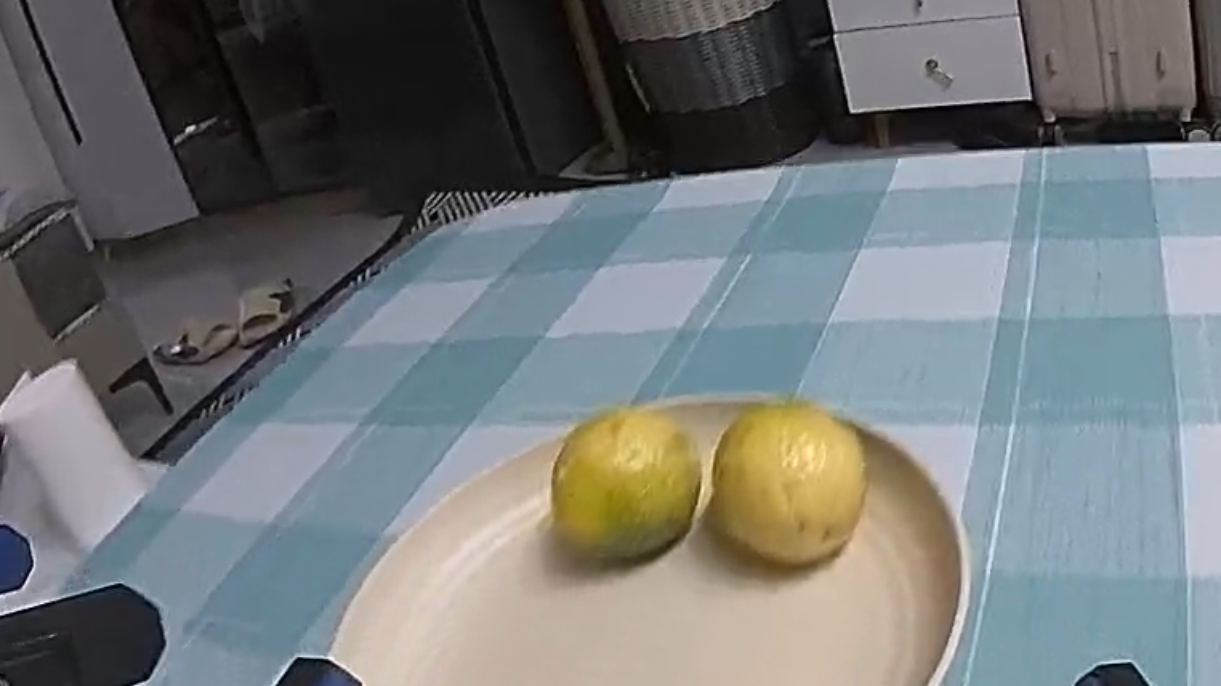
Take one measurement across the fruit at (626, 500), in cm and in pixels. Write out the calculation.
Real size: about 4.9 cm
Endpoints: (626, 407), (626, 560)
Size in pixels = 560 - 407 = 153 px
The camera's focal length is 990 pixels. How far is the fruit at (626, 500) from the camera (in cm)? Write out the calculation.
Depth = focal length * real size / size in pixels = 990 * 4.9 / 153 = 31.7 cm
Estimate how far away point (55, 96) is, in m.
2.632
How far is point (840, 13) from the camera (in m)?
1.663
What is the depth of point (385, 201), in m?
2.302
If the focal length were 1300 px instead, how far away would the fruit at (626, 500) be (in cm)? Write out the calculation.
Depth = focal length * real size / size in pixels = 1300 * 4.9 / 153 = 41.6 cm
